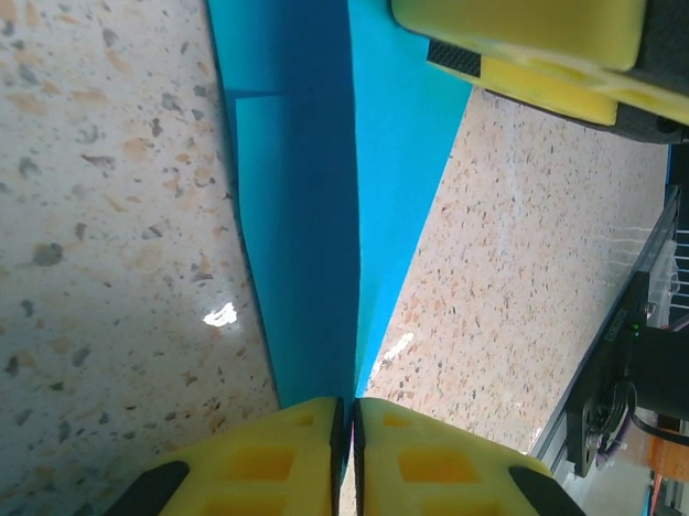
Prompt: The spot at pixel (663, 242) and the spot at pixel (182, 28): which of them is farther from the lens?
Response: The spot at pixel (663, 242)

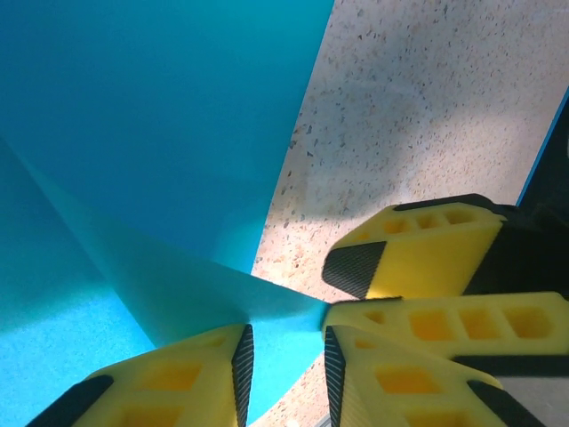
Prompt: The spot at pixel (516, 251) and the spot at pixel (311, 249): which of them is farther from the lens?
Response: The spot at pixel (311, 249)

